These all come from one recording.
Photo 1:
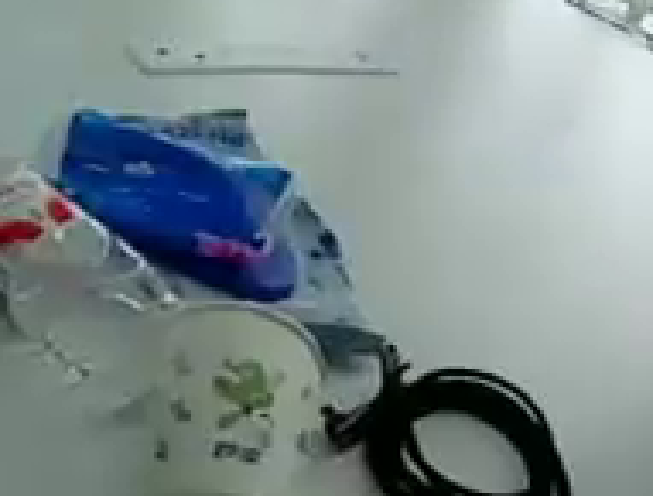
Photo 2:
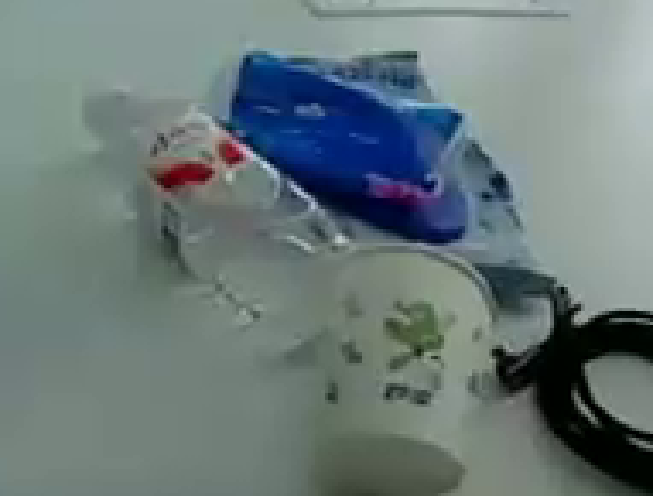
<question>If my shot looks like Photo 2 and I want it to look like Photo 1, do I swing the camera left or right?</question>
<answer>Right</answer>
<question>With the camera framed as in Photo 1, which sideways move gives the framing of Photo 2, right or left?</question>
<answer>Left</answer>
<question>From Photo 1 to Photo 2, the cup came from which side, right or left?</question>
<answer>Left</answer>
